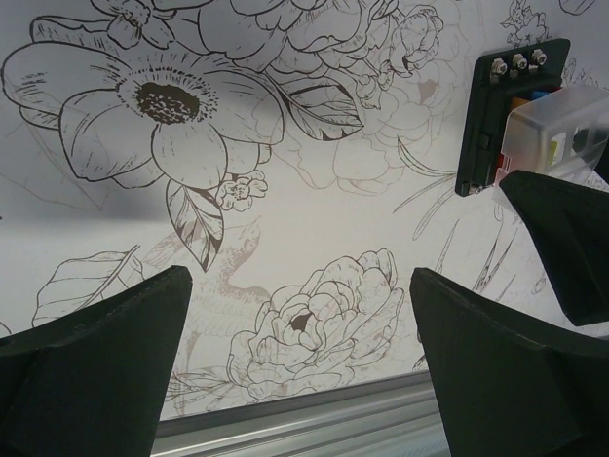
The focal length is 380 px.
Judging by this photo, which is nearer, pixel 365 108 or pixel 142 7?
pixel 142 7

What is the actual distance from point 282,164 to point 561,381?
14.1 centimetres

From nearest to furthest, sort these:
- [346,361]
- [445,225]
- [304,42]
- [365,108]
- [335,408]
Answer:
[304,42] < [365,108] < [445,225] < [346,361] < [335,408]

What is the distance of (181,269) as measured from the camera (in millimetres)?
142

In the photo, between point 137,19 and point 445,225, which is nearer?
point 137,19

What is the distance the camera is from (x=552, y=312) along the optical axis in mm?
443

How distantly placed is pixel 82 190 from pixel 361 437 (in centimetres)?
34.2

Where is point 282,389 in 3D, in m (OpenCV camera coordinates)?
(-0.016, 0.115, 0.272)

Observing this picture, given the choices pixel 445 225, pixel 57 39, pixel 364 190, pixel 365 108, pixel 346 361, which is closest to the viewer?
pixel 57 39

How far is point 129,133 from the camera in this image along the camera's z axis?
0.473 ft

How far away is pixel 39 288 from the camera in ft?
0.517

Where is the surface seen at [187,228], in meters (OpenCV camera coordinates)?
(-0.054, 0.000, 0.175)

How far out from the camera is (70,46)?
12.3 cm

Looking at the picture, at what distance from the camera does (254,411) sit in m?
0.278

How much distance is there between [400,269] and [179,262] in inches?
5.99

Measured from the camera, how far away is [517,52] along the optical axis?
8.23 inches

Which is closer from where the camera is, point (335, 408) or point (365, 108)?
point (365, 108)

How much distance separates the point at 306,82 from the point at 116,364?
5.15 inches

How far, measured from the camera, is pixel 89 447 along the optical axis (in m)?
0.081

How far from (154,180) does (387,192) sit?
0.420ft

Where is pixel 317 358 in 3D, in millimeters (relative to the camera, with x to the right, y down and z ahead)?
(9, 93, 273)

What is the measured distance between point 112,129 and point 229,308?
0.111 m

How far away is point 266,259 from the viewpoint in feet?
0.676
